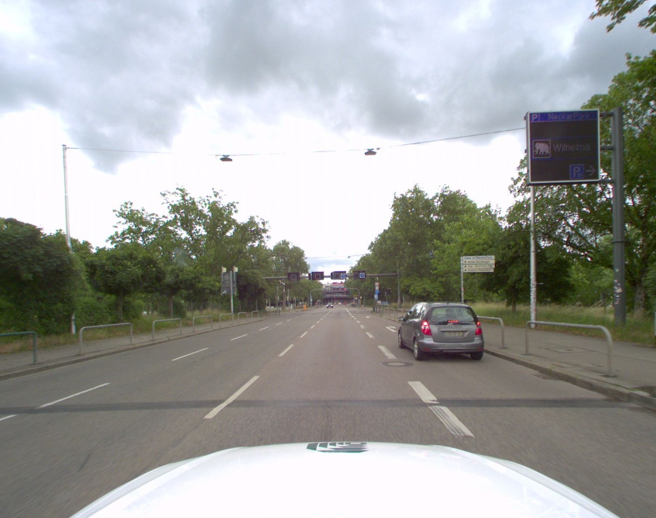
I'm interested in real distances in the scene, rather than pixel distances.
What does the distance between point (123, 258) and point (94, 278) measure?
1.81 m

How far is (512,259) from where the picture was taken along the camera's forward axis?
20644 millimetres

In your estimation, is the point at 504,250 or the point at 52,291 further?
the point at 504,250

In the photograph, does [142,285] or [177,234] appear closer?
[142,285]

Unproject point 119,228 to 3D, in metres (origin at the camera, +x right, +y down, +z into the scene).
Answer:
(-23.36, -3.21, 42.22)

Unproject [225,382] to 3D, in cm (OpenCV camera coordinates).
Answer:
(-206, 246, 716)

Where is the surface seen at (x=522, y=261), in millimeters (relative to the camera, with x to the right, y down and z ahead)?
(10386, 182, 19670)

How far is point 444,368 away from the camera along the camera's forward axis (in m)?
8.13

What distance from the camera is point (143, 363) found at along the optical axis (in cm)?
1018

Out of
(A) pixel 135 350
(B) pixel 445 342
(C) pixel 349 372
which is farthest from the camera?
(A) pixel 135 350

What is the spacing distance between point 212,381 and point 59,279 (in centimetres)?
1214

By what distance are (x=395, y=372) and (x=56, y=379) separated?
25.8 ft

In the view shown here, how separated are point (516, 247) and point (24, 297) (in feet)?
69.4

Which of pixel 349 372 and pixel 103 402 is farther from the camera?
pixel 349 372

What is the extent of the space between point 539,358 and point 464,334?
1.87 m

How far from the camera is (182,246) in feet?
142

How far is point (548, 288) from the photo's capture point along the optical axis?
20.7m

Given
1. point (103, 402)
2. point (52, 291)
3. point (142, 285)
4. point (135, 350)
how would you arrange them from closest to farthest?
point (103, 402) < point (135, 350) < point (52, 291) < point (142, 285)

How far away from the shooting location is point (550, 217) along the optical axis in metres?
15.9

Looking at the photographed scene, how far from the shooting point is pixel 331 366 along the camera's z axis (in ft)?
28.4

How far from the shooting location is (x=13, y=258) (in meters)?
12.8

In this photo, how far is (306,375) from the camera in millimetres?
7579

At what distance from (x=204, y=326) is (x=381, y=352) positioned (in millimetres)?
17362
